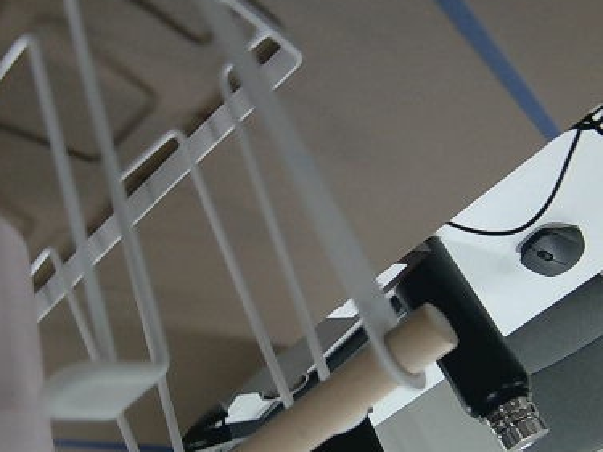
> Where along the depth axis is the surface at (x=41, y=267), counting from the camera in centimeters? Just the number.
37.7
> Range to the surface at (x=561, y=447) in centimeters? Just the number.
191.7
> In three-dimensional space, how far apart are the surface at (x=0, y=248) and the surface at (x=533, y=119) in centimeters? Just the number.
35.8
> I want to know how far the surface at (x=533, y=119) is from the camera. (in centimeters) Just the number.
47.7
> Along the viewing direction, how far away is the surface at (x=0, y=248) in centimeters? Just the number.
21.5
